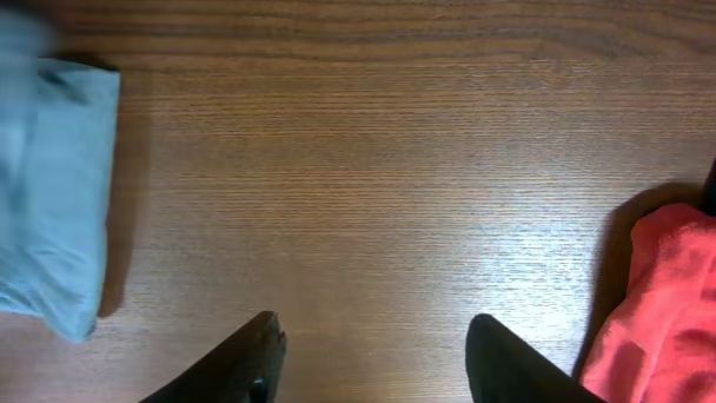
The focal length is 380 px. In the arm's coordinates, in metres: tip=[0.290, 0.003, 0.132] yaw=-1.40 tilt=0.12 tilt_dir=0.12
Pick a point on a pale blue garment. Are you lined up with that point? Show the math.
Pale blue garment: pixel (59, 94)
Going straight down, the gripper lands at: (373, 177)
Gap right in the picture ≈ -0.165 m
Gap up in the picture ≈ 0.049 m
Picture right, in the arm's axes = (cos(yaw), sin(yaw)) = (cos(-1.40), sin(-1.40)) = (0.170, -0.985)
Picture up, in the arm's axes = (-sin(yaw), cos(yaw)) = (0.985, 0.170)
Move = gap right × picture right + gap up × picture up = -0.165 × (0.170, -0.985) + 0.049 × (0.985, 0.170) = (0.020, 0.171) m
Target = tip + move = (0.290, 0.003) + (0.020, 0.171) = (0.310, 0.174) m
Length of the move = √(0.020² + 0.171²) = 0.172 m
Lined up (within 0.02 m)? 0.172 ≥ 0.02, so no
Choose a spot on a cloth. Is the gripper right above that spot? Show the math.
Cloth: pixel (671, 356)
Going straight down, the gripper lands at: (373, 177)
Gap right in the picture ≈ 0.185 m
Gap up in the picture ≈ -0.104 m
Picture right, in the arm's axes = (cos(yaw), sin(yaw)) = (cos(-1.40), sin(-1.40)) = (0.170, -0.985)
Picture up, in the arm's axes = (-sin(yaw), cos(yaw)) = (0.985, 0.170)
Move = gap right × picture right + gap up × picture up = 0.185 × (0.170, -0.985) + (-0.104) × (0.985, 0.170) = (-0.071, -0.200) m
Target = tip + move = (0.290, 0.003) + (-0.071, -0.200) = (0.219, -0.197) m
Length of the move = √((-0.071)² + (-0.200)²) = 0.212 m
Lined up (within 0.02 m)? 0.212 ≥ 0.02, so no
